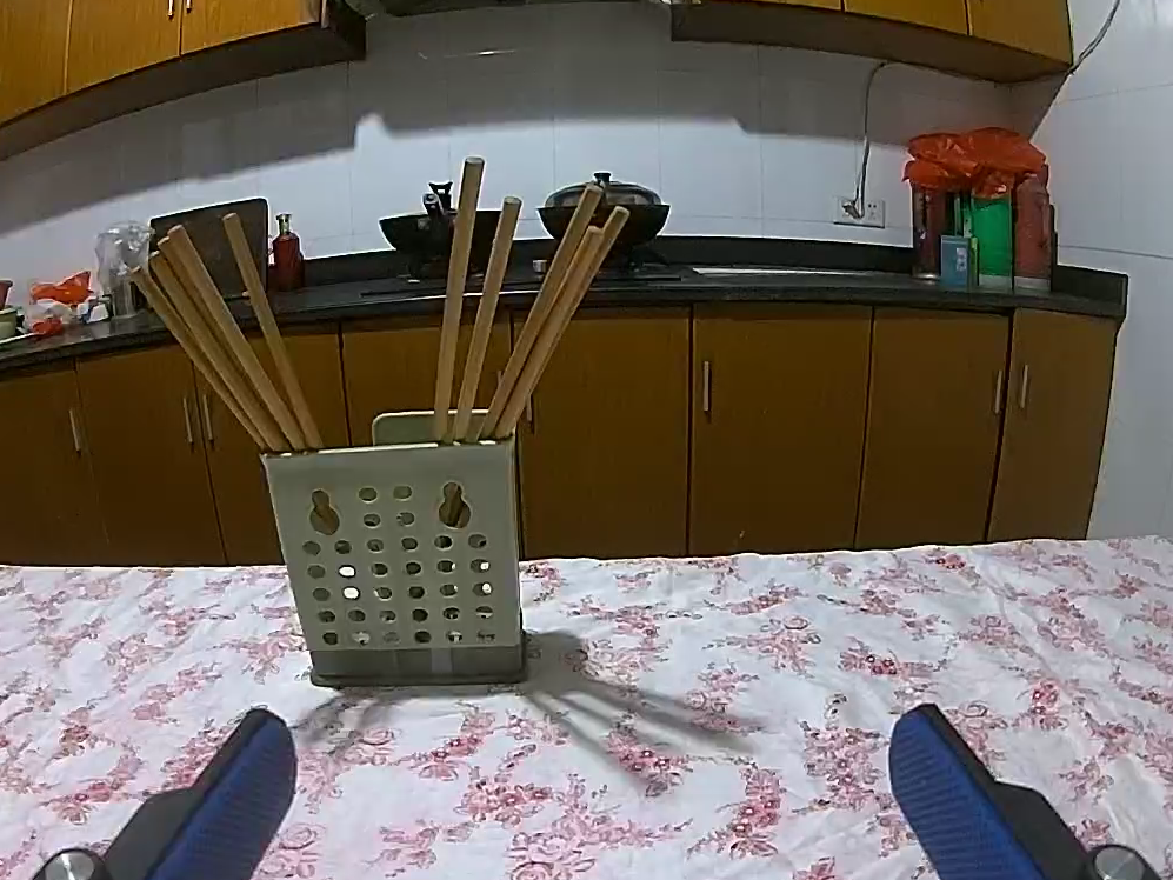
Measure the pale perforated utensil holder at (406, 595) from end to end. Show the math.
Physical span ≈ 15.5 cm
Endpoints: (386, 414), (399, 681)
Span in the image = √((399 - 386)² + (681 - 414)²) = 267 px
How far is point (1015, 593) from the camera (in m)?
0.487
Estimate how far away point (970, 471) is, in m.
1.639
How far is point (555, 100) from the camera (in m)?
1.817
